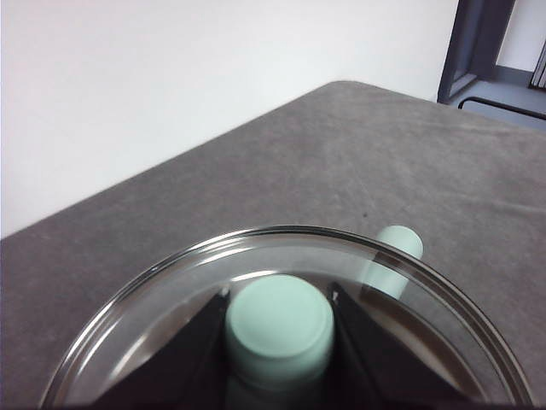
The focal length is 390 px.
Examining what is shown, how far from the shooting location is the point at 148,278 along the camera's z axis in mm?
161

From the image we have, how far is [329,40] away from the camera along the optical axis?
742 mm

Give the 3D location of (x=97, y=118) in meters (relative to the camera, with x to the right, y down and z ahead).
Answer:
(-0.216, -0.104, 0.464)

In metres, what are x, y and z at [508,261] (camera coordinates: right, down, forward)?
(0.238, 0.059, 0.404)

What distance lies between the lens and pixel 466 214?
0.46 meters

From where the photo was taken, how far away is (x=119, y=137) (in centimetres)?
49.6

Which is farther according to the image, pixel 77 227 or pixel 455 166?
pixel 455 166

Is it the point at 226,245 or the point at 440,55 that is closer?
the point at 226,245

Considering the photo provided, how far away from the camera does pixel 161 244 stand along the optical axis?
16.75 inches

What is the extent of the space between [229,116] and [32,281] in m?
0.36

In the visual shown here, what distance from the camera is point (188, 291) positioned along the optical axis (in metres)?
0.16

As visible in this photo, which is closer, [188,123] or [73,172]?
[73,172]

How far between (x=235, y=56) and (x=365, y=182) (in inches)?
10.71

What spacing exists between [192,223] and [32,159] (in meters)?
0.19

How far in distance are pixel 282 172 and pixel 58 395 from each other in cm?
43.0

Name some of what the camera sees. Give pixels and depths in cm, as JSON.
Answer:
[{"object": "pot handle", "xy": [403, 239], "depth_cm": 25.2}]

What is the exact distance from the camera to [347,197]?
49.1cm

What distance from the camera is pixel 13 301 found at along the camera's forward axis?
1.204 ft
